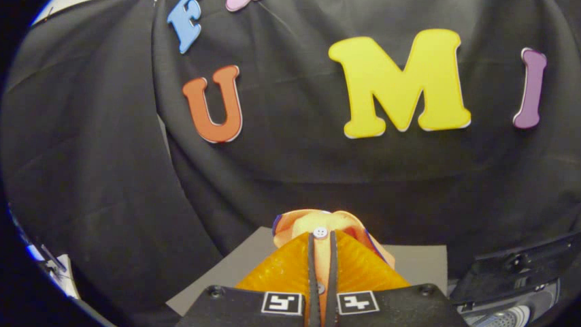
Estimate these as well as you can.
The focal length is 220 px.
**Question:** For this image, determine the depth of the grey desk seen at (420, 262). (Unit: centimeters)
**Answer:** 25.4

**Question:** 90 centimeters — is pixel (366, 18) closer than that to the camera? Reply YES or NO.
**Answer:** YES

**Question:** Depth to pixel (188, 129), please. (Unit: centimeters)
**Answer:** 82.9

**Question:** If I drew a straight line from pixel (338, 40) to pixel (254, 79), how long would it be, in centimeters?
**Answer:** 28.7

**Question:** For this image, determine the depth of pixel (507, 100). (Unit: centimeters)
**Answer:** 35.1

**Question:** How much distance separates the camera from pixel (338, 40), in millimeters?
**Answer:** 481

